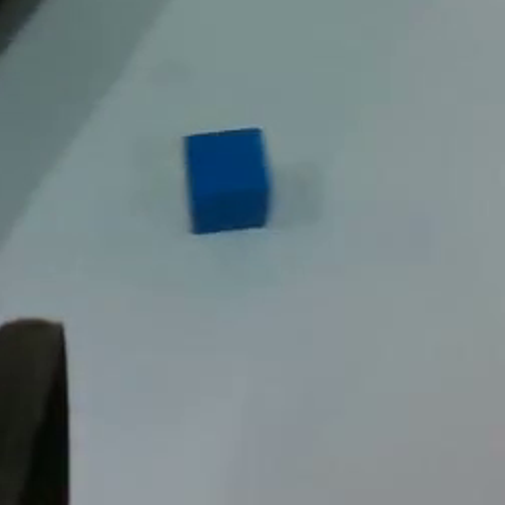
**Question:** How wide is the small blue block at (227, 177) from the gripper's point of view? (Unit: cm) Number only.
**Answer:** 2.9

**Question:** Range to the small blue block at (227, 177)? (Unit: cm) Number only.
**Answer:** 44.0

